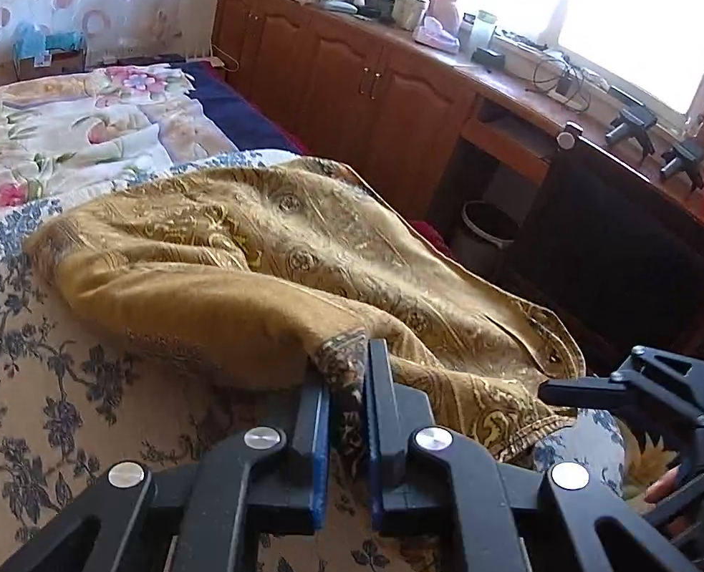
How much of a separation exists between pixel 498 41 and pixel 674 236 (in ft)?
3.731

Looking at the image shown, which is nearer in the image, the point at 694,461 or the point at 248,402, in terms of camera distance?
the point at 694,461

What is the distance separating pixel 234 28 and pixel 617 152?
1.712 metres

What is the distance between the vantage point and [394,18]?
5.029ft

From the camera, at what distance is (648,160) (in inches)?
42.21

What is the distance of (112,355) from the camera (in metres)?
0.242

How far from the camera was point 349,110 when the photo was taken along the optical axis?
5.008 feet

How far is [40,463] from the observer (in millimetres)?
177

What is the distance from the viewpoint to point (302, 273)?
26.1cm

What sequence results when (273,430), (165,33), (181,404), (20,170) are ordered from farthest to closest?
(165,33), (20,170), (181,404), (273,430)

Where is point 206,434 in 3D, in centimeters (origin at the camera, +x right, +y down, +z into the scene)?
(-7.9, 8.4, 22.6)

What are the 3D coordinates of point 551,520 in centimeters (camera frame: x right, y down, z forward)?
(3.3, 4.1, 6.2)

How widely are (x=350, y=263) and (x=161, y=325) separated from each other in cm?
14.4

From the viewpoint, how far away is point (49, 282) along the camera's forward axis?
10.07 inches

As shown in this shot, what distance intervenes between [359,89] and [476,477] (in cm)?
157.0

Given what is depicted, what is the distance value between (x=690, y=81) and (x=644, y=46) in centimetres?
21.1

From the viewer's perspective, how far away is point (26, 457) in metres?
0.176

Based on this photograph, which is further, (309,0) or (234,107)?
(309,0)

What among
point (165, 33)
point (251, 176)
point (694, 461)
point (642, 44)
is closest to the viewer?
point (694, 461)

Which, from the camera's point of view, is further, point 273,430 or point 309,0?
point 309,0

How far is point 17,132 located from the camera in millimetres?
764

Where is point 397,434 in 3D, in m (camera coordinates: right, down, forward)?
(0.009, 0.029, 0.083)

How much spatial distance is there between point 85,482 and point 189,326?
0.117m
